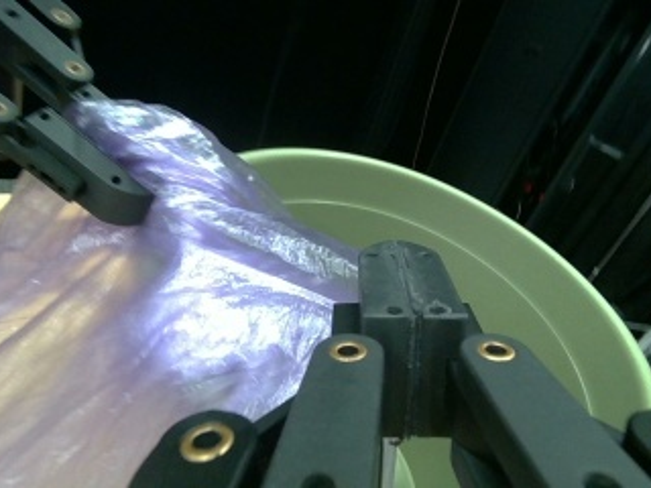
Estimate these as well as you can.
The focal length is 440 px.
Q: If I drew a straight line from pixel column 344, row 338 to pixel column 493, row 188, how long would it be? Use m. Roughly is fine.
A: roughly 1.5 m
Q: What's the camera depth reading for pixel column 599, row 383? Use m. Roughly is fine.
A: roughly 0.2 m
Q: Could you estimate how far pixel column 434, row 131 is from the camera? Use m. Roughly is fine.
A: roughly 1.6 m
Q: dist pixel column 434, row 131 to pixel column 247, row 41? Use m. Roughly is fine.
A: roughly 0.7 m
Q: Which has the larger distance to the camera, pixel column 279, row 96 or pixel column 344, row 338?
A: pixel column 279, row 96
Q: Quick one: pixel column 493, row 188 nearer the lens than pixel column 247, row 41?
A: no
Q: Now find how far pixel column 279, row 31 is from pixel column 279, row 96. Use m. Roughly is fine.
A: roughly 0.2 m
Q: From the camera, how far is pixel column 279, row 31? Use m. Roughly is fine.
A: roughly 1.3 m
